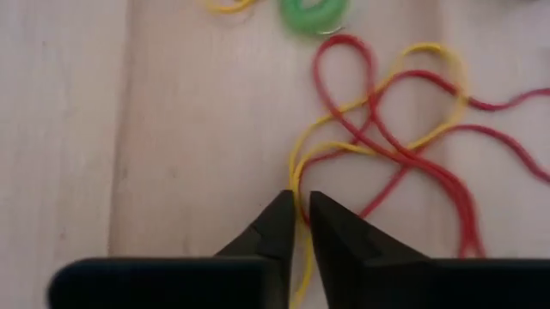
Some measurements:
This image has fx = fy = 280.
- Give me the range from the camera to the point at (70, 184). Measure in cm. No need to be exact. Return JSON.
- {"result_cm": 11}
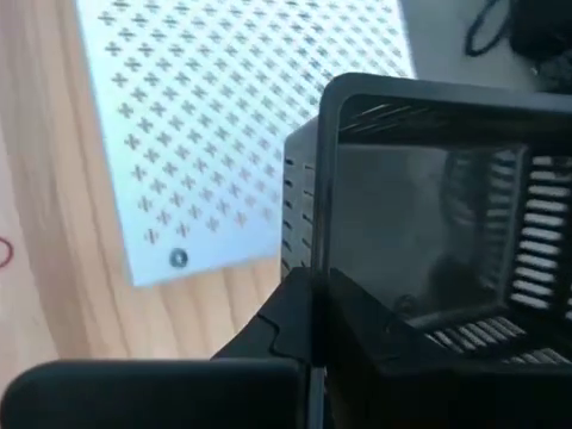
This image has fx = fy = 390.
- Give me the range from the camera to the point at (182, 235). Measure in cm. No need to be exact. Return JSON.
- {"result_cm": 20}
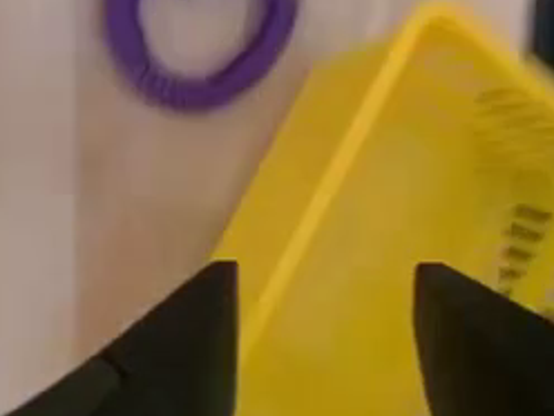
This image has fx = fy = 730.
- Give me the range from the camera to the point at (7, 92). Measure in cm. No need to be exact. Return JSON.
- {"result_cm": 17}
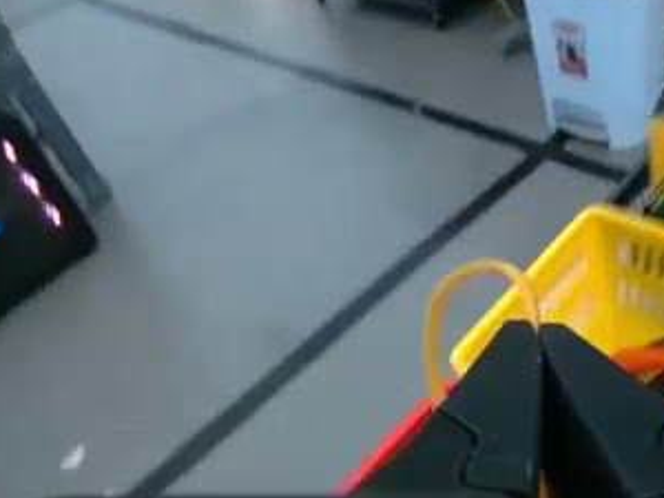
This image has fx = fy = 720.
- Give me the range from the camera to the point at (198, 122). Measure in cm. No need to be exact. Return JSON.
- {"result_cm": 288}
